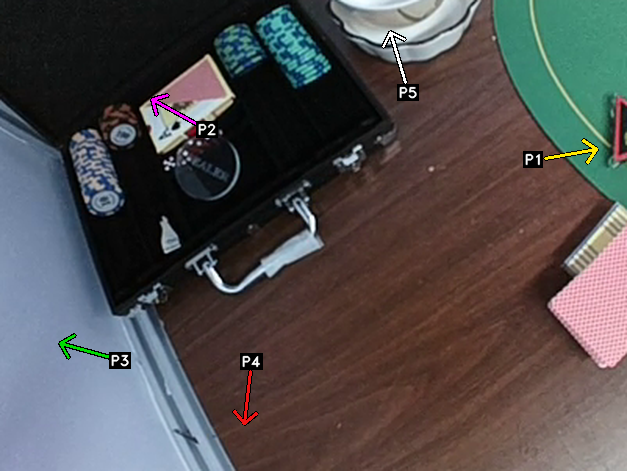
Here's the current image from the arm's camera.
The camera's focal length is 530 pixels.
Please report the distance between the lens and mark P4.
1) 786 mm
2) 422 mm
2
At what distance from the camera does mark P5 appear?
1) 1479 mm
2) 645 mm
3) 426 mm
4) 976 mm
3
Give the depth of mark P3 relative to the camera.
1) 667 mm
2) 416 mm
2
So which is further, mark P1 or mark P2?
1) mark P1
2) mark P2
2
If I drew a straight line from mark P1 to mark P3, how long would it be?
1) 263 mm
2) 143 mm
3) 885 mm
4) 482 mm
4
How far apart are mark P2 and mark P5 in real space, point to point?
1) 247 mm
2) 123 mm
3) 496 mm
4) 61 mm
1
